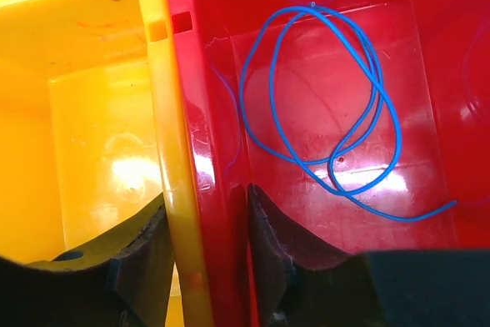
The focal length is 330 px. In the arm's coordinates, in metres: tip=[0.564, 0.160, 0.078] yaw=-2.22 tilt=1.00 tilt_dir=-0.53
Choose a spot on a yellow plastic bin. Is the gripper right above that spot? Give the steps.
Yellow plastic bin: at (68, 96)
Spot straight below the gripper: (213, 193)
Gap right in the picture: about -0.099 m
Gap up in the picture: about 0.061 m
Picture right, in the arm's axes = (cos(yaw), sin(yaw)) = (cos(-2.22), sin(-2.22)) = (-0.605, -0.797)
Picture up, in the arm's axes = (-sin(yaw), cos(yaw)) = (0.797, -0.605)
Move = gap right * picture right + gap up * picture up = -0.099 * (-0.605, -0.797) + 0.061 * (0.797, -0.605) = (0.109, 0.042) m
Goal = tip + move = (0.564, 0.160) + (0.109, 0.042) = (0.673, 0.202) m
Distance to move = sqrt(0.109^2 + 0.042^2) = 0.117 m
Lined up (within 0.02 m)? 0.117 >= 0.02, so no
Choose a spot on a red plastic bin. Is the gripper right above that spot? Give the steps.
Red plastic bin: at (420, 2)
Spot straight below the gripper: (213, 193)
Gap right in the picture: about 0.104 m
Gap up in the picture: about 0.096 m
Picture right, in the arm's axes = (cos(yaw), sin(yaw)) = (cos(-2.22), sin(-2.22)) = (-0.605, -0.797)
Picture up, in the arm's axes = (-sin(yaw), cos(yaw)) = (0.797, -0.605)
Move = gap right * picture right + gap up * picture up = 0.104 * (-0.605, -0.797) + 0.096 * (0.797, -0.605) = (0.014, -0.141) m
Goal = tip + move = (0.564, 0.160) + (0.014, -0.141) = (0.578, 0.019) m
Distance to move = sqrt(0.014^2 + (-0.141)^2) = 0.142 m
Lined up (within 0.02 m)? 0.142 >= 0.02, so no
